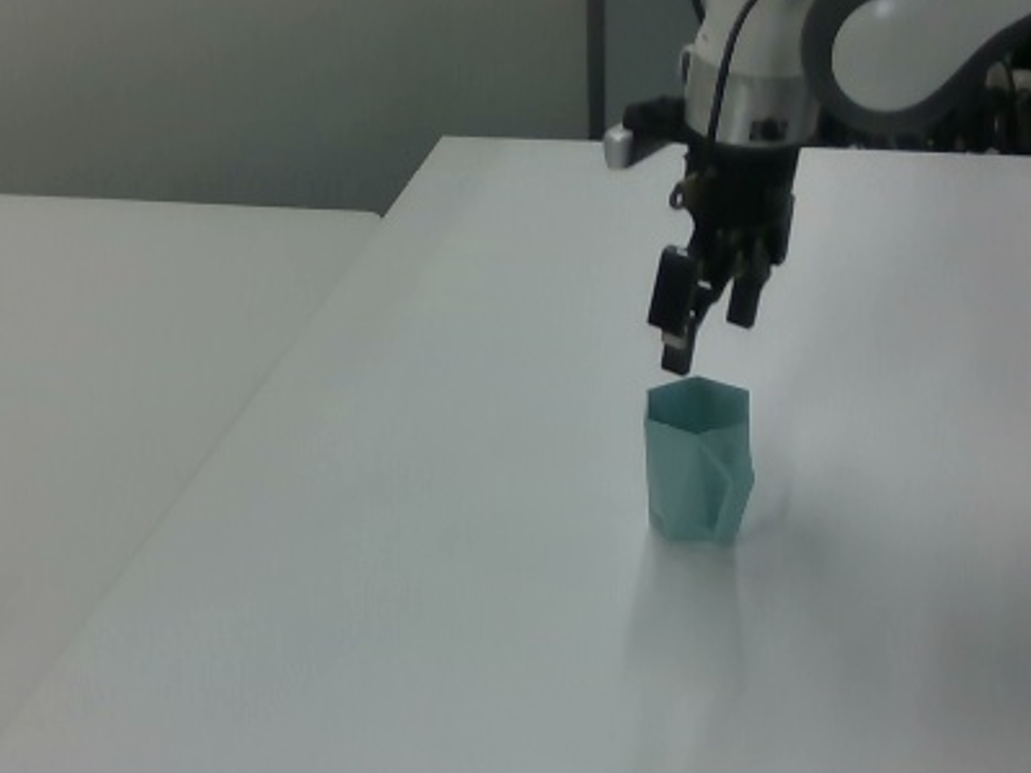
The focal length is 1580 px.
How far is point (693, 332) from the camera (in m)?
1.124
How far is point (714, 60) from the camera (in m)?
1.022
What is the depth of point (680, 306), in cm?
109.2
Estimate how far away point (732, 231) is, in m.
1.101
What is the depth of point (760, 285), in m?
1.179
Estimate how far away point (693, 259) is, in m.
1.072
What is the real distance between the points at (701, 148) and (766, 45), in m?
0.090
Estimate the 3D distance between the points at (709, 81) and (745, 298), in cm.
20.8
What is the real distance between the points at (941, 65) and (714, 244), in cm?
22.9
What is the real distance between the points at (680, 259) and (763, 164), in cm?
8.2
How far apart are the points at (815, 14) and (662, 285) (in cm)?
22.7
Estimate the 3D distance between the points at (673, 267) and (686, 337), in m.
0.062
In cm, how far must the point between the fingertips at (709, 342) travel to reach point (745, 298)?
4.8
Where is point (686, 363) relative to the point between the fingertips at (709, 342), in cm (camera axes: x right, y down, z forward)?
-2.6, 2.0, -3.9
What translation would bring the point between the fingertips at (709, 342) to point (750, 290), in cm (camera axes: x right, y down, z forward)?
3.3, -4.0, 0.6
